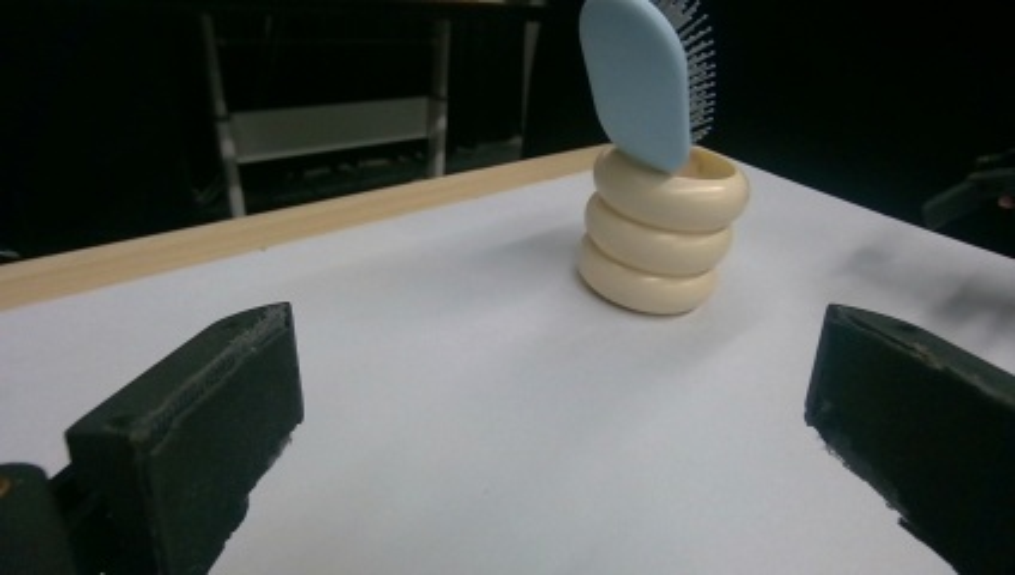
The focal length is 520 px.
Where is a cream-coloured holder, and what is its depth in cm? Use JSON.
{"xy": [657, 240], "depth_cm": 32.8}
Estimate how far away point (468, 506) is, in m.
0.227
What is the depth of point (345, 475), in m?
0.232
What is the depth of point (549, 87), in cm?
163.5
